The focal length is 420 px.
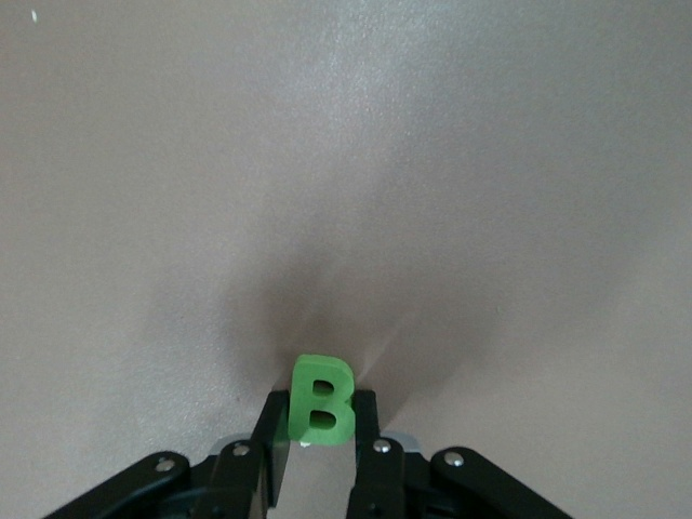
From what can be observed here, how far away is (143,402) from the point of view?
160 mm

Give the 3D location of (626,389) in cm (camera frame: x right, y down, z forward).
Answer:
(10.5, 4.9, 15.7)

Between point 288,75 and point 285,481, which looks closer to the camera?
point 288,75

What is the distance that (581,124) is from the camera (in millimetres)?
143

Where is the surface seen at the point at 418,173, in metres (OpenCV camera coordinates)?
(0.024, -0.031, 0.146)

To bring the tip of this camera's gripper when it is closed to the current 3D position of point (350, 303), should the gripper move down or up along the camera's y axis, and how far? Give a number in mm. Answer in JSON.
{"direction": "up", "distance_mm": 44}

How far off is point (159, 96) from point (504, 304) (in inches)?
5.59

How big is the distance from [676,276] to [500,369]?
71 millimetres

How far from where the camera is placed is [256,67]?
5.57 inches

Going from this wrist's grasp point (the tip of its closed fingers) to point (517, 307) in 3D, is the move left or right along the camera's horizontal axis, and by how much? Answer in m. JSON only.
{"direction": "right", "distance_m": 0.072}

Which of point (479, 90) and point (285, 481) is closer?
point (479, 90)

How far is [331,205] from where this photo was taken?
0.485 ft

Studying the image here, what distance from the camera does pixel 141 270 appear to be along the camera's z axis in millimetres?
152

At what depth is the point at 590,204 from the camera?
5.77 inches

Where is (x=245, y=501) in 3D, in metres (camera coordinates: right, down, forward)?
(-0.022, 0.051, 0.088)

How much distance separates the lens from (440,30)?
139 millimetres

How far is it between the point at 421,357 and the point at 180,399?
0.093 meters

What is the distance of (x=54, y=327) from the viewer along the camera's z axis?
0.511 feet

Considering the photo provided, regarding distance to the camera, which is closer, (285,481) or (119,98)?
(119,98)

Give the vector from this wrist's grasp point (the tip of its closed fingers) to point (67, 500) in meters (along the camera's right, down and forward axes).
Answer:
(-0.102, 0.036, 0.002)

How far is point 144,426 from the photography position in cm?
16.1

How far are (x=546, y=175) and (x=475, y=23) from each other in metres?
0.057

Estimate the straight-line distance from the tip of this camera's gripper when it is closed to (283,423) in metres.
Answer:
0.023

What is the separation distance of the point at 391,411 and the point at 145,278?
10.4 cm

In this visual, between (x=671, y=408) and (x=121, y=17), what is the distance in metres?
0.243
